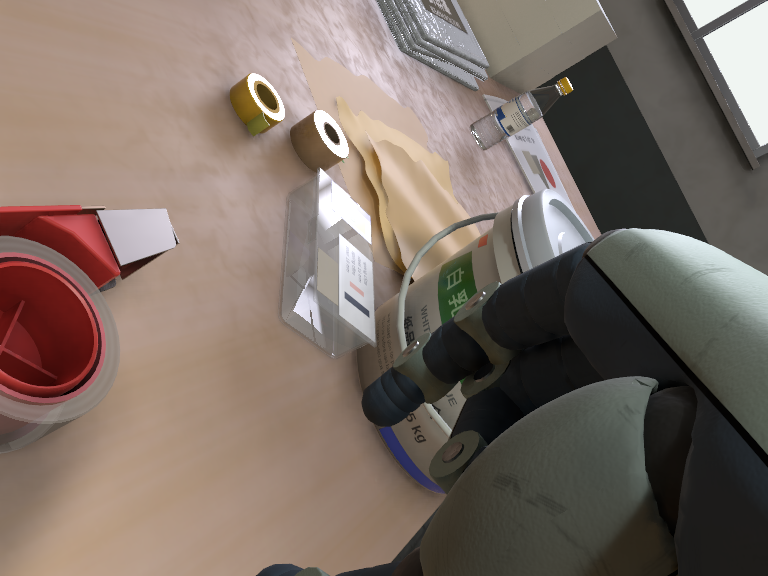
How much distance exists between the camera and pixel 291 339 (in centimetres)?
61.9

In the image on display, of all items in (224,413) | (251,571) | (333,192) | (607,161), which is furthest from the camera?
(607,161)

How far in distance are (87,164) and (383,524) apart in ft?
1.241

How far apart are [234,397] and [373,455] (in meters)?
0.174

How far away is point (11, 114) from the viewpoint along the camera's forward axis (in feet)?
1.525

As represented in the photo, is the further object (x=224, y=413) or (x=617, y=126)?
(x=617, y=126)

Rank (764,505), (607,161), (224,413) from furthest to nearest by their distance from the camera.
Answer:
(607,161)
(224,413)
(764,505)

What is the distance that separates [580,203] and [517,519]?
231.3cm

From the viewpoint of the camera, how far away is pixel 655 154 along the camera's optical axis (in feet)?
11.007

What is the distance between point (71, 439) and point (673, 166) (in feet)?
11.090

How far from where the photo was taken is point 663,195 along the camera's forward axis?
3.362 metres

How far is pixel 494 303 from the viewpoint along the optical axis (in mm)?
145

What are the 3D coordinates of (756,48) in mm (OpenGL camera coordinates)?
(1650, 1061, -3125)

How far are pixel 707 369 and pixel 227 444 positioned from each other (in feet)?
1.504

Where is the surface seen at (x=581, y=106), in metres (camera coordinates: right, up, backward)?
(0.970, 0.892, -3.467)

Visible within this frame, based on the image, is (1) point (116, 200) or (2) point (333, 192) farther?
(2) point (333, 192)

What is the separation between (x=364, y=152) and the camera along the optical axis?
3.048 feet

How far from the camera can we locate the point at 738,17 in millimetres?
3140

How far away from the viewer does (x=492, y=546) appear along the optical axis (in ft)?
0.267

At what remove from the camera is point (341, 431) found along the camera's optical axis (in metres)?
0.622

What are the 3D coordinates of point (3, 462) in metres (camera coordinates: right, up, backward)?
(-0.195, -0.089, -0.361)

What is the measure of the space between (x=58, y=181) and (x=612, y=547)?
47.7cm

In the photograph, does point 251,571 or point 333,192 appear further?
point 333,192
